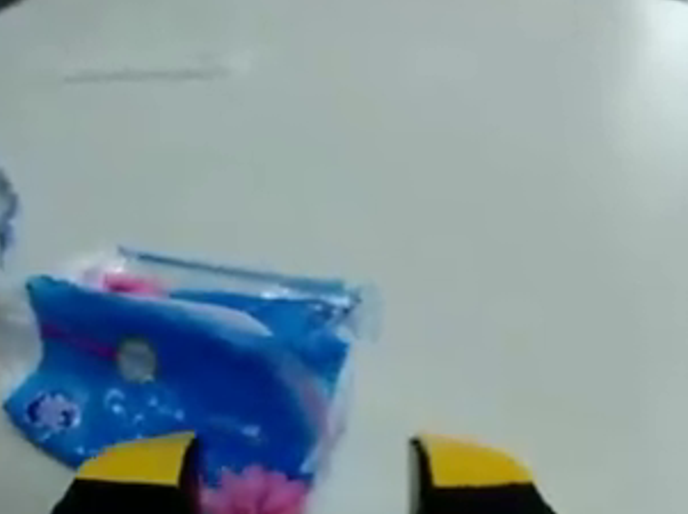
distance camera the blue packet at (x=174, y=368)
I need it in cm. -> Its depth is about 16.9cm.
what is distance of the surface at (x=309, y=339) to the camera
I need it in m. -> It's 0.153m away.
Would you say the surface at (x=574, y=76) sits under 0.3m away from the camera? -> no
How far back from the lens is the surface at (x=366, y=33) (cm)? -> It's 44.6cm away.
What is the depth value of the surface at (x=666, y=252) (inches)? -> Looks like 8.9in.
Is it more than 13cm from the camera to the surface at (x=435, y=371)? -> yes
